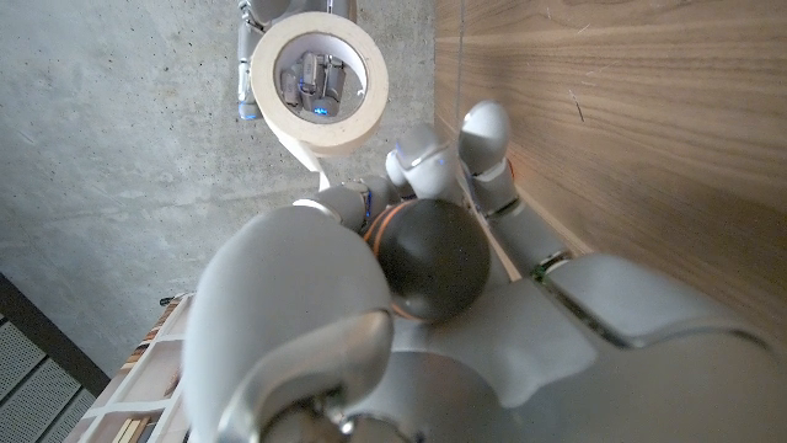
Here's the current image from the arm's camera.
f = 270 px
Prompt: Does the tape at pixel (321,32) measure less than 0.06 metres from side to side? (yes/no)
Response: No

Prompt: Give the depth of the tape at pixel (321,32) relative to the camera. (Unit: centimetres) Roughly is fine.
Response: 24 centimetres

